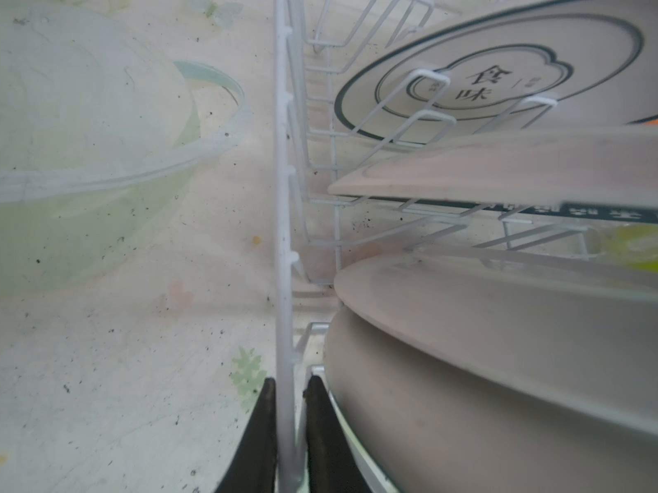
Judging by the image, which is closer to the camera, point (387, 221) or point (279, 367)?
point (279, 367)

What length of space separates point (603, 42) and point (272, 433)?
18.9 cm

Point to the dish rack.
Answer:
(281, 192)

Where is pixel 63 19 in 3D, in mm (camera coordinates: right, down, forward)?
(-190, -152, 170)

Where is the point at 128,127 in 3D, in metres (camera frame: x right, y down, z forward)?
(-0.139, -0.077, 0.173)

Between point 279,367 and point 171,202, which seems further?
point 171,202

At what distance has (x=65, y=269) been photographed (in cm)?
14.5

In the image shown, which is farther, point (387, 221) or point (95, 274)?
point (387, 221)

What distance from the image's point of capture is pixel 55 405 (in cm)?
13.3

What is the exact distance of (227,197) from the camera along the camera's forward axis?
189mm

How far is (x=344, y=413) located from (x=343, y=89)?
155 millimetres

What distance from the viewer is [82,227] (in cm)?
15.2

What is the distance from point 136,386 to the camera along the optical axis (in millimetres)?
149

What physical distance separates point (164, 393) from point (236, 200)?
4.77 inches

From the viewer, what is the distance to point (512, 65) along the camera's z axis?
14.4 centimetres

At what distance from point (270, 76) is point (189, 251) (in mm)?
150

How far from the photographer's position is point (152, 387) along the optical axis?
5.97 inches

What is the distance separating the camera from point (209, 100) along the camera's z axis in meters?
0.20
